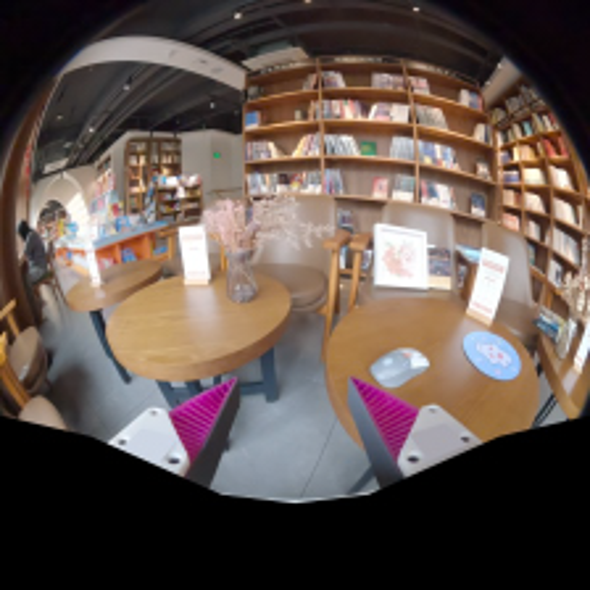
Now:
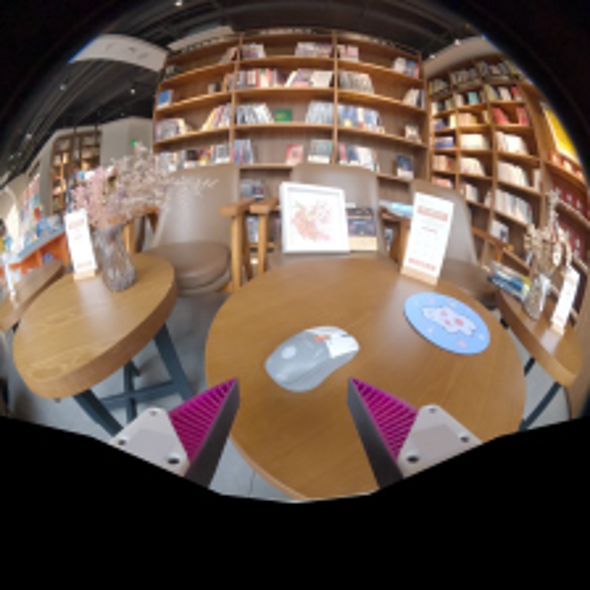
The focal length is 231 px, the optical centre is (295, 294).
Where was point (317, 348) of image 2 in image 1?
[404, 361]
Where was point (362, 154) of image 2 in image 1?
[440, 190]
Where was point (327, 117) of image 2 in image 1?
[409, 152]
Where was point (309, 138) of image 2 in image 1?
[393, 172]
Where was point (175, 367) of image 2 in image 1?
[268, 370]
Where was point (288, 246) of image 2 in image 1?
[378, 280]
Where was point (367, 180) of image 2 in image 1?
[446, 222]
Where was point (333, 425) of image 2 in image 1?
hidden
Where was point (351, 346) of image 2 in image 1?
[424, 362]
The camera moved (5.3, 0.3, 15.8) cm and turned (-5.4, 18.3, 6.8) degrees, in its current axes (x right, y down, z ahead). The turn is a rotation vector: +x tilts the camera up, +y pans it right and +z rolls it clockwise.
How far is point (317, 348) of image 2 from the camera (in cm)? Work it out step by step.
Same point in image 1: (404, 361)
Lens distortion: too large to triangulate
Depth: about 26.8 cm
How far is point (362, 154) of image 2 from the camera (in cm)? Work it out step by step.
Same point in image 1: (440, 190)
Lens distortion: too large to triangulate
Depth: about 162.9 cm
